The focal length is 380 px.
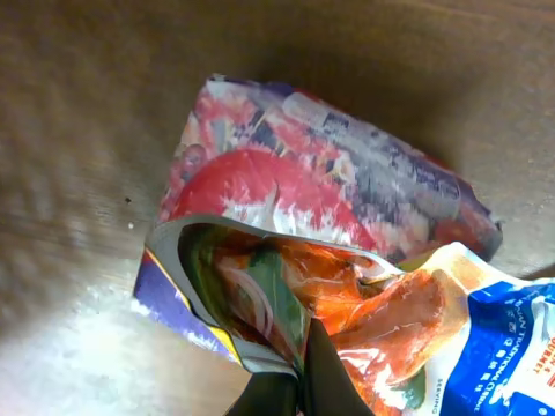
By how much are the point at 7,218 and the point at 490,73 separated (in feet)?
0.943

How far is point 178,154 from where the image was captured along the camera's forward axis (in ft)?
0.491

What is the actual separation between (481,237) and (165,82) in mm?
163

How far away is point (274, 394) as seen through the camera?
0.063m

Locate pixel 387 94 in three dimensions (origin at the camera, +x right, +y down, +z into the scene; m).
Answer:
(0.053, -0.054, 0.175)

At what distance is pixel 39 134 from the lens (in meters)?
0.220

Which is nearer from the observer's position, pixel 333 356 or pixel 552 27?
pixel 333 356

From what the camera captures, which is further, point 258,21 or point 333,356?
point 258,21

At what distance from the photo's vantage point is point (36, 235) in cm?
24.8

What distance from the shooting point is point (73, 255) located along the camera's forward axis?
248mm

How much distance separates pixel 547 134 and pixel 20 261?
1.045 ft

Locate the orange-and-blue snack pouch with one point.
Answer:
[397,312]

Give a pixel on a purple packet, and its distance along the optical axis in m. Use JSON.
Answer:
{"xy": [315, 173], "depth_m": 0.136}

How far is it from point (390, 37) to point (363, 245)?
9.8 cm

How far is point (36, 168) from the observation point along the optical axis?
0.228 metres

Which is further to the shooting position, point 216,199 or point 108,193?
point 108,193

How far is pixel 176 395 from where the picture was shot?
0.920ft

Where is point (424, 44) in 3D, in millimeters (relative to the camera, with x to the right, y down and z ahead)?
(66, -74, 164)

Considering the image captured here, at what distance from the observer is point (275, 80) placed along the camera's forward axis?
0.600 feet
